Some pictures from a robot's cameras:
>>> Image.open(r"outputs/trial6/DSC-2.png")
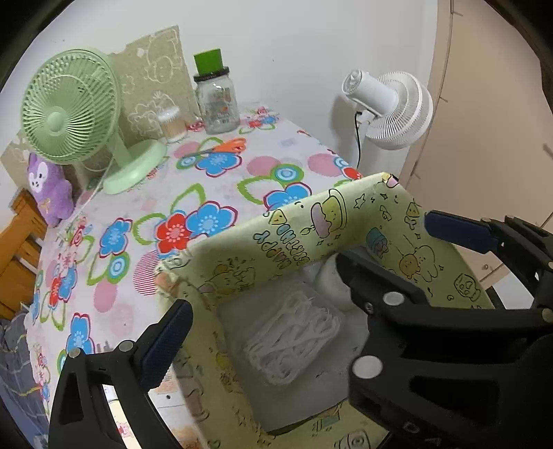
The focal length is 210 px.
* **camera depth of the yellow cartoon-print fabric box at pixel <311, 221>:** 156 mm
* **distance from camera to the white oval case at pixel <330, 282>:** 181 mm
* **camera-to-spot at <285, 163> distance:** 324 mm
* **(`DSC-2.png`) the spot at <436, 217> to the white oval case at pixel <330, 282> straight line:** 104 mm
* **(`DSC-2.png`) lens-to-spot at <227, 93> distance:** 336 mm
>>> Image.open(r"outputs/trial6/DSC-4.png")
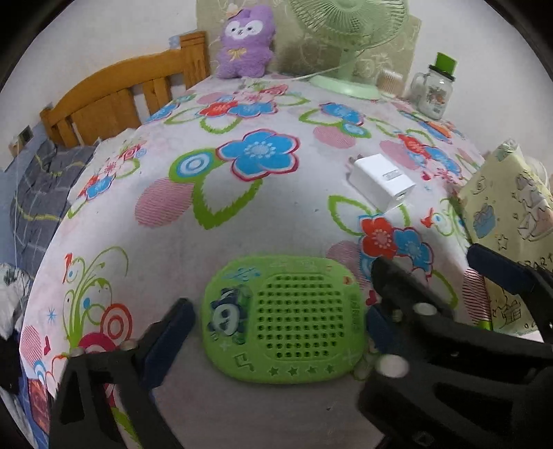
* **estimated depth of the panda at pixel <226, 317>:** 104 mm
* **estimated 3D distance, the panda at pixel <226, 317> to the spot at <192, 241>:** 62 mm
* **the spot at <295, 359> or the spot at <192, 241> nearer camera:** The spot at <295, 359>
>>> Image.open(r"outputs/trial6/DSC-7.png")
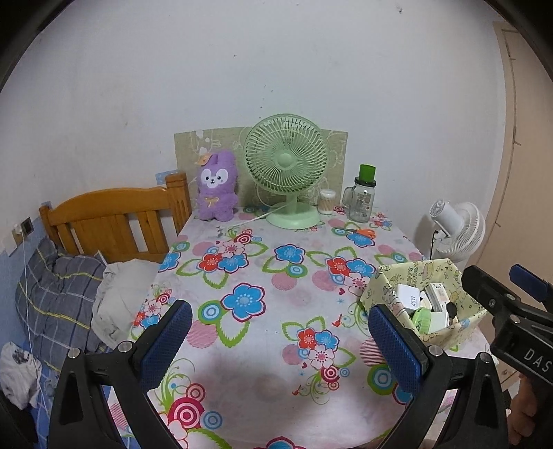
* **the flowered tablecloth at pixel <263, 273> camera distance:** 461 mm
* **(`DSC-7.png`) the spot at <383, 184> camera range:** 759 mm
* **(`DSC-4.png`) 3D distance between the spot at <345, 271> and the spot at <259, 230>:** 64 mm
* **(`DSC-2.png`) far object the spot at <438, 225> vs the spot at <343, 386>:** The spot at <343, 386>
